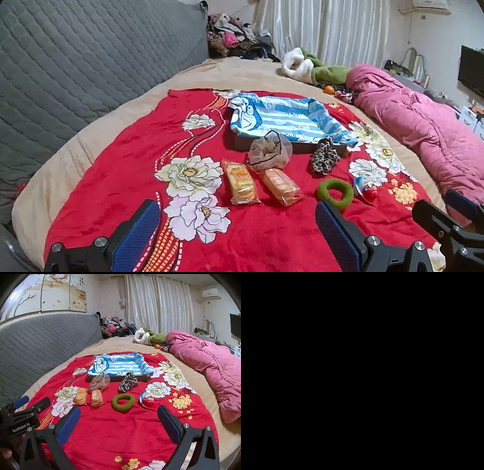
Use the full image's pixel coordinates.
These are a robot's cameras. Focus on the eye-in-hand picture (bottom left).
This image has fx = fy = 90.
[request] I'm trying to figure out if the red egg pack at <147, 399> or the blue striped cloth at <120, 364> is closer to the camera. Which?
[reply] the red egg pack
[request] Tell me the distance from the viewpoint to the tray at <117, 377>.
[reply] 45.1 cm
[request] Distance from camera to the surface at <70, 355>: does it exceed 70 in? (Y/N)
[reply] N
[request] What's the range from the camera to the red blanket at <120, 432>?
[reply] 22.7 cm
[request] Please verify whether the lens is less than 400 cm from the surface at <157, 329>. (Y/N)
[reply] Y
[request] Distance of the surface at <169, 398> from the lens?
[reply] 31.6 cm
